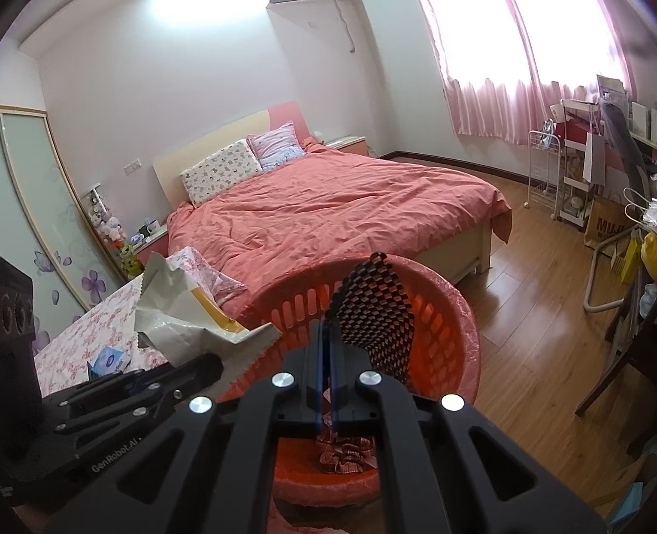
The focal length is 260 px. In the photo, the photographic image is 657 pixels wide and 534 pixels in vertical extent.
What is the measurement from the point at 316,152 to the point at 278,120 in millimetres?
567

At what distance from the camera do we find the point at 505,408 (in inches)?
25.75

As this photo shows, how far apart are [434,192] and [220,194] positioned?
5.611 feet

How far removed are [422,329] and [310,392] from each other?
26.6 cm

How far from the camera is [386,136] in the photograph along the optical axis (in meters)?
2.914

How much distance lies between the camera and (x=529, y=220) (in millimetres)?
1360

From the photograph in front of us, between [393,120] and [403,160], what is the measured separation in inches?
20.02

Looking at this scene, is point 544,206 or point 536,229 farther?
point 544,206

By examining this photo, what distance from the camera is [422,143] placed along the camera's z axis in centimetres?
258.1

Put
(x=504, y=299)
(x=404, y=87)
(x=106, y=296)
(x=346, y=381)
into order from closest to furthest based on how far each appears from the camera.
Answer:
(x=346, y=381)
(x=504, y=299)
(x=106, y=296)
(x=404, y=87)

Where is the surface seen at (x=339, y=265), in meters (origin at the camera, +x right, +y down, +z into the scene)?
(0.014, -0.001, 0.336)

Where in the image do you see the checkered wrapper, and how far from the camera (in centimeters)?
(377, 312), 13.6 centimeters

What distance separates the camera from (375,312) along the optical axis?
0.136 metres

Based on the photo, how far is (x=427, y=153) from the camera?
2.601 m

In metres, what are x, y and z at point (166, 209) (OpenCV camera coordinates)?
(-1.556, -0.552, 2.147)

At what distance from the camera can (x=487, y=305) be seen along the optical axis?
1024 millimetres

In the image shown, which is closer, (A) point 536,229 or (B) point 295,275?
(B) point 295,275

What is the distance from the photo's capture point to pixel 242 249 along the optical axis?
1034 mm
